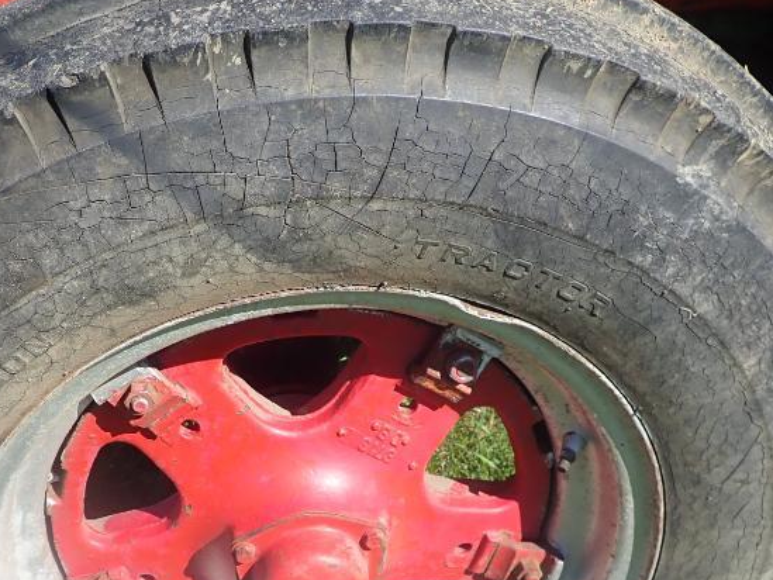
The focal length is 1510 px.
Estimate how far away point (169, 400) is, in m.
1.034
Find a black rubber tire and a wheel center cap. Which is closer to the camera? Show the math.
Black rubber tire: pixel (278, 194), depth ≈ 89.7 cm
Wheel center cap: pixel (311, 576), depth ≈ 107.0 cm
Comparison: 89.7 < 107.0
Closer to the camera: black rubber tire
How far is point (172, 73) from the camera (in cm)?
88.7
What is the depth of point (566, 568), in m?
1.102
